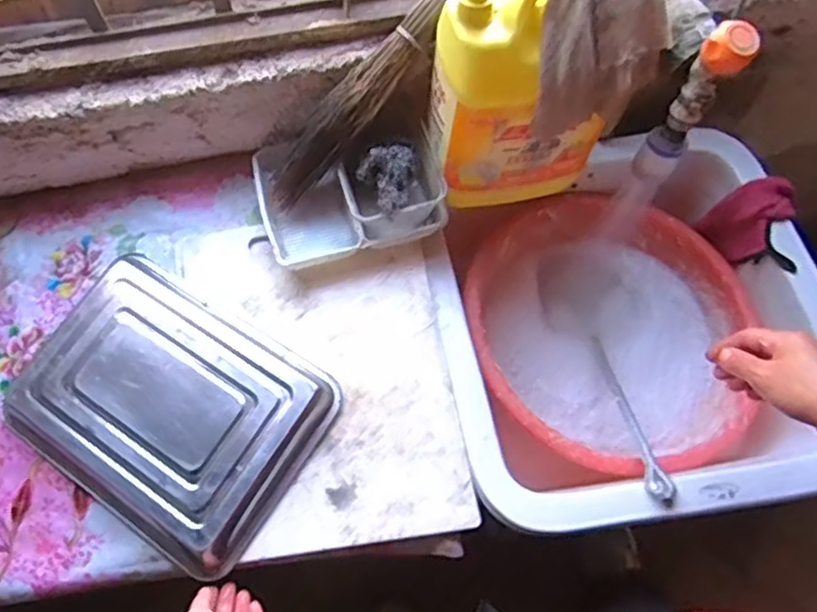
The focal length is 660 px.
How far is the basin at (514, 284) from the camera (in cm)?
83.9
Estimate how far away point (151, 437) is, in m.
0.711
